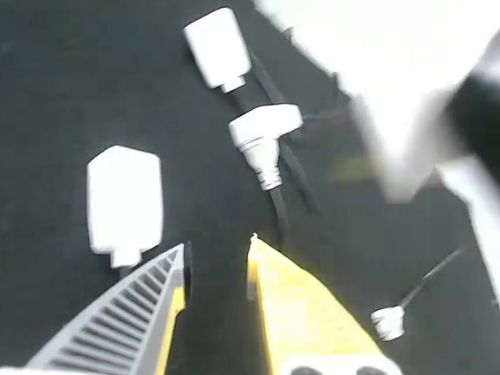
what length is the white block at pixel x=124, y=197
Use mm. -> around 57 mm
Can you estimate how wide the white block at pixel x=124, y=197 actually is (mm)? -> around 36 mm
